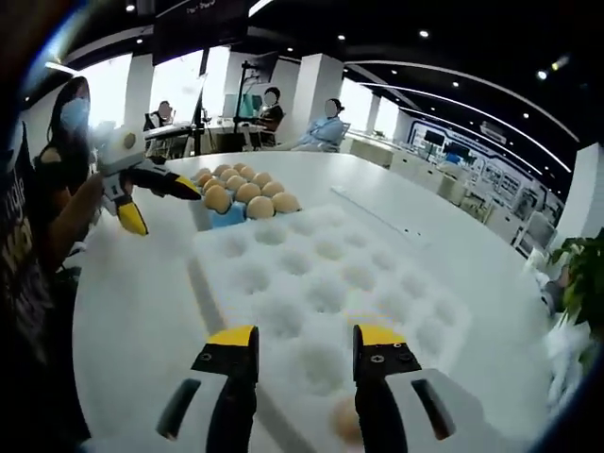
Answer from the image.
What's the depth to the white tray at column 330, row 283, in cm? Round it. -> approximately 20 cm
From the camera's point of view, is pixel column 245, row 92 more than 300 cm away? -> no
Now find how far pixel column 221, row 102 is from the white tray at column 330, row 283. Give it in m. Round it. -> approximately 4.88 m
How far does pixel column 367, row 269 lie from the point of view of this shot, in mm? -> approximately 224 mm
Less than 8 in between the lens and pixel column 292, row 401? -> yes
